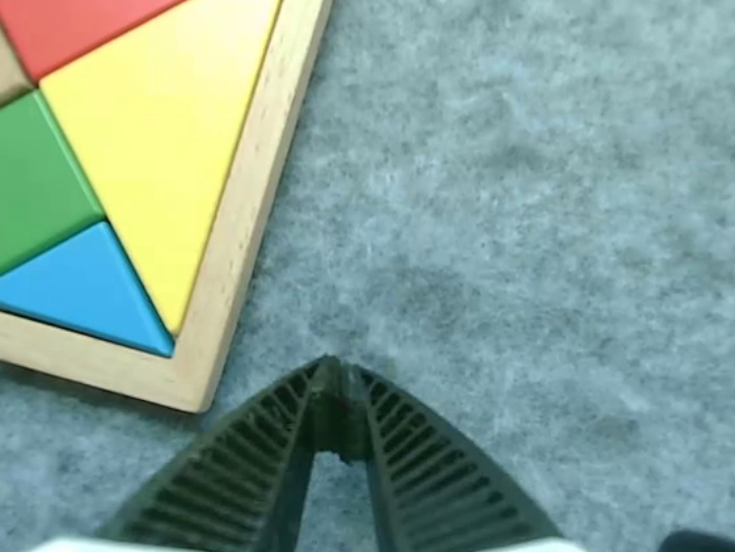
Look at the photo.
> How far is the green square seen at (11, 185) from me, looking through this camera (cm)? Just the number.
13.0
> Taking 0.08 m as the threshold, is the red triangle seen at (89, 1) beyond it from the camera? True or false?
True.
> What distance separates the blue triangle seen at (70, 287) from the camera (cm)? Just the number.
12.8
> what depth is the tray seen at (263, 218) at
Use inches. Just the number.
5.2
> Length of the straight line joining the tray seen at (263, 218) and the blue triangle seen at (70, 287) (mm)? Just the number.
43
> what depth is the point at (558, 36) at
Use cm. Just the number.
14.0
